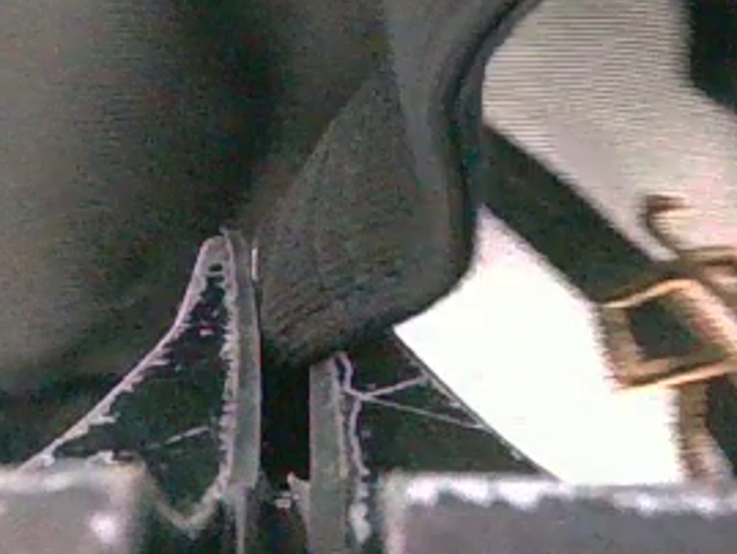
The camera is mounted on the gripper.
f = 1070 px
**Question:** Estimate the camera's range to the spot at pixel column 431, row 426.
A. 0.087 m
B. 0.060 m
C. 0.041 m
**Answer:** A

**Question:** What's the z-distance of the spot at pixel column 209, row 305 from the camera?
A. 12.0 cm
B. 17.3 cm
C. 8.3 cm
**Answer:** A

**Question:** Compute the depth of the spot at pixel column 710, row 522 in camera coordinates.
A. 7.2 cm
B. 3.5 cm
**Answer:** B

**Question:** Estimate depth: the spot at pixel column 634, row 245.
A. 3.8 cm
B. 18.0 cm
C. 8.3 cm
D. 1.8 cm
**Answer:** B

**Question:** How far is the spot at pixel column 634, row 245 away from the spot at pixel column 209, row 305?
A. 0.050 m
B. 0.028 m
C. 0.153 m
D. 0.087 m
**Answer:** D

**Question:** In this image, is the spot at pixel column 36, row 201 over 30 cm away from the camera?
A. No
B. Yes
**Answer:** A

